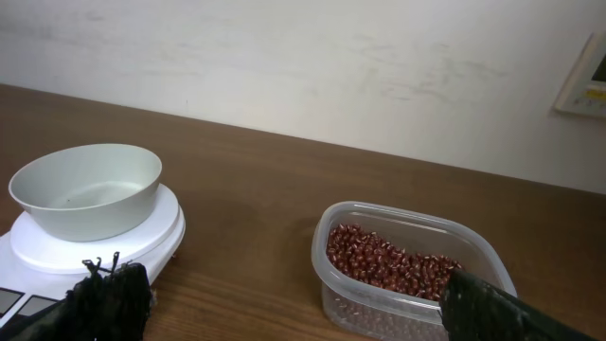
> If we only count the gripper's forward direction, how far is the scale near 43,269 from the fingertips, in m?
That'd be 0.121 m.
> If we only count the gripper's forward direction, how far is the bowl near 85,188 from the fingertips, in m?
That'd be 0.218 m.
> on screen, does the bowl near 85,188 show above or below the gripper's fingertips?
In the shot, the bowl near 85,188 is above the gripper's fingertips.
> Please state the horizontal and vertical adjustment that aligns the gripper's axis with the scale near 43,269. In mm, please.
You'd move 213 mm left and 108 mm down.
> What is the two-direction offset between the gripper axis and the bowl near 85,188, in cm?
Move the gripper 23.4 cm left and 8.5 cm down.
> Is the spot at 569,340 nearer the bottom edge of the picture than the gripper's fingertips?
Yes.
